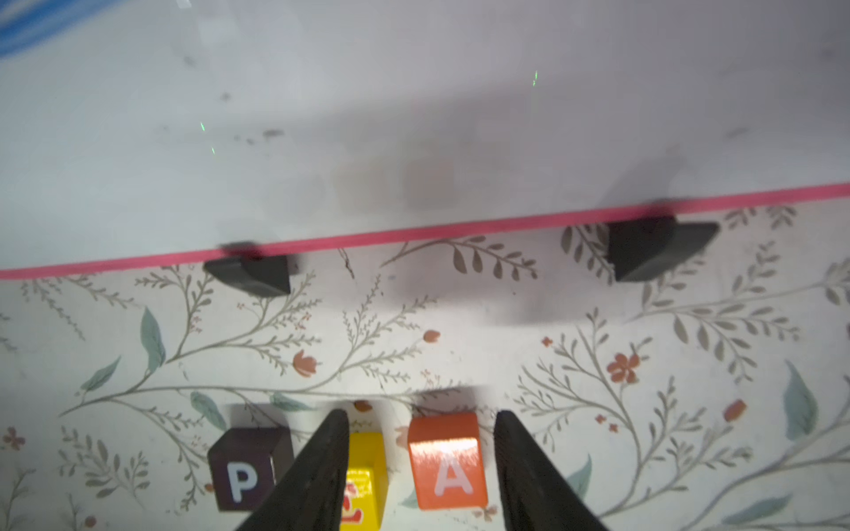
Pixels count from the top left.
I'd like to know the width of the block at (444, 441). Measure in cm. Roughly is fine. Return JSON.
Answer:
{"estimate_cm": 3}
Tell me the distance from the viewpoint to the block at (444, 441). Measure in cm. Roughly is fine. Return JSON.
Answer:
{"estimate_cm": 12}
